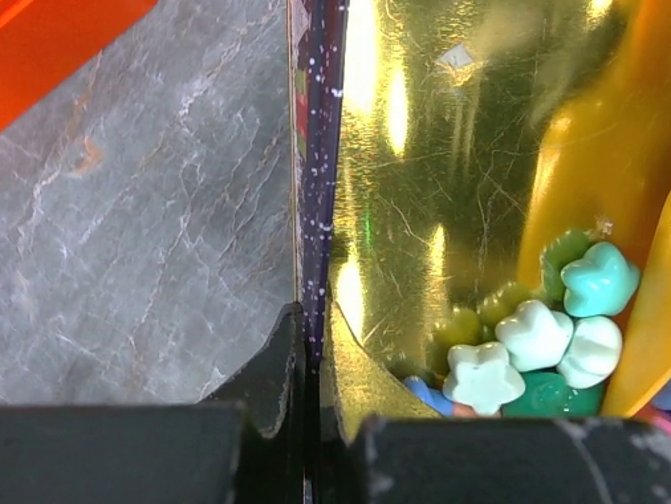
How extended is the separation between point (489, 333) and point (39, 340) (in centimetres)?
21.3

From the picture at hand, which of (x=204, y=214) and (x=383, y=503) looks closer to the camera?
(x=383, y=503)

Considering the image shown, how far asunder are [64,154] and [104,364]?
0.101 m

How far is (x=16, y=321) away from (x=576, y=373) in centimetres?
25.4

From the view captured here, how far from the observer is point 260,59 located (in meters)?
0.217

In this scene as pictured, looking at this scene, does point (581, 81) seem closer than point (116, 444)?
No

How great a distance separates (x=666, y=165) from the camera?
0.187 metres

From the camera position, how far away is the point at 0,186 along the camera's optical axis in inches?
9.61

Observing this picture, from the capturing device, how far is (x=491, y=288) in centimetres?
19.4

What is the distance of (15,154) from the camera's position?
9.47 inches

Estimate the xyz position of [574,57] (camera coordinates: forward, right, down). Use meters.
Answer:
(0.177, 0.081, -0.066)

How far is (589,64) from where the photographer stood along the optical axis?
0.583 ft

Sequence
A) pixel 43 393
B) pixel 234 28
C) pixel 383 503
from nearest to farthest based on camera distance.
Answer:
pixel 383 503 → pixel 234 28 → pixel 43 393

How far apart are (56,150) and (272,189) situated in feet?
0.347

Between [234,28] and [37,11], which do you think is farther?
[234,28]

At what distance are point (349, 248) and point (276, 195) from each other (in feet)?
0.176

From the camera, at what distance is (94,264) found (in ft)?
0.794

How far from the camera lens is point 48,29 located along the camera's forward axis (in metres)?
0.193

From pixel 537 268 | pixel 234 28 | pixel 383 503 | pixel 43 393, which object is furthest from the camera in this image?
pixel 43 393

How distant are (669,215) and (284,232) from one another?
14.5cm

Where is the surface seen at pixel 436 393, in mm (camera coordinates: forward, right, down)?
(198, 38, 54)

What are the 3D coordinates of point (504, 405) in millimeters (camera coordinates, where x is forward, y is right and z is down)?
(193, 62, 57)

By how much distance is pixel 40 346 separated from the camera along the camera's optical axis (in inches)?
9.96
